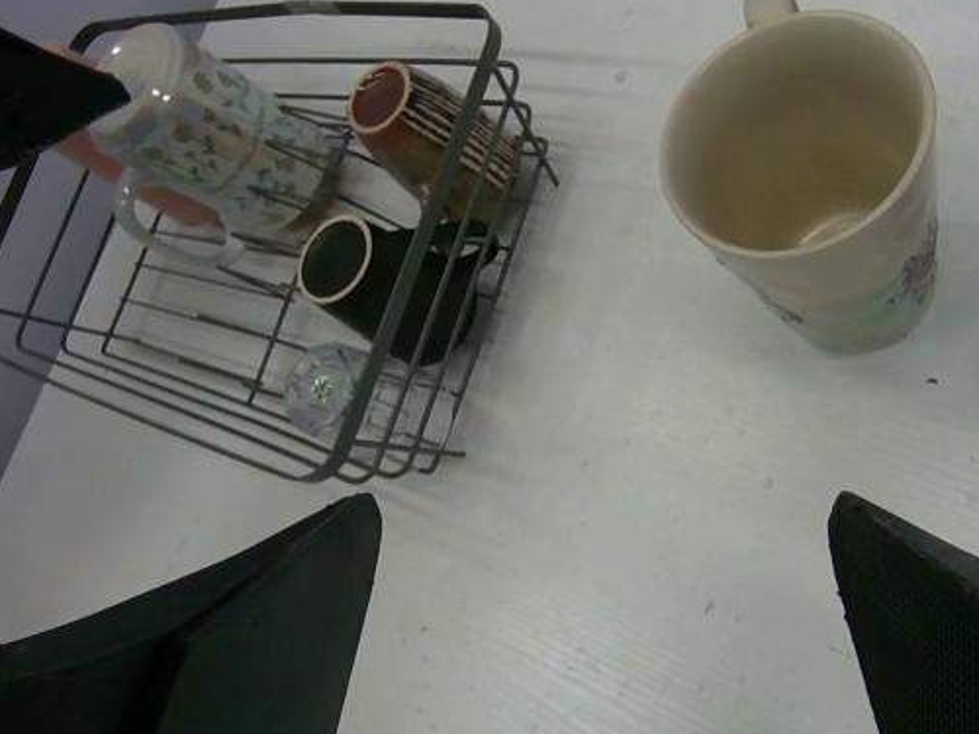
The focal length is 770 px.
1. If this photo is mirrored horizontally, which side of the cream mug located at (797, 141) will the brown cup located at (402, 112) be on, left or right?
right
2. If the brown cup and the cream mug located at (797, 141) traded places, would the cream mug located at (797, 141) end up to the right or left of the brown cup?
left
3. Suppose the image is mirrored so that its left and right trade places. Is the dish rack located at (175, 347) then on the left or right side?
right
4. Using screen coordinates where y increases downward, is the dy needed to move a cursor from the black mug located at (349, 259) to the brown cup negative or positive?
negative
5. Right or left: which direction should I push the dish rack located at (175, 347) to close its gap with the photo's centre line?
right
